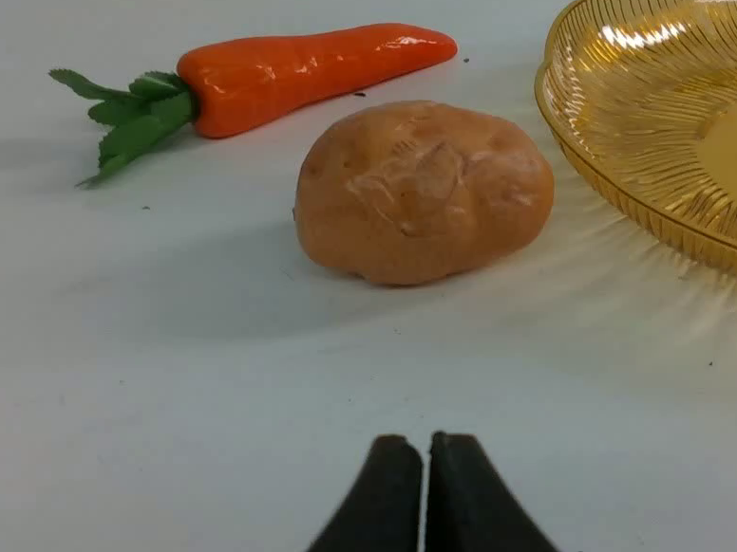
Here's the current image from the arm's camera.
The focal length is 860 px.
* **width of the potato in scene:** 9.1 centimeters
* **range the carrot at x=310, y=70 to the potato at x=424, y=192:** 15.0 centimeters
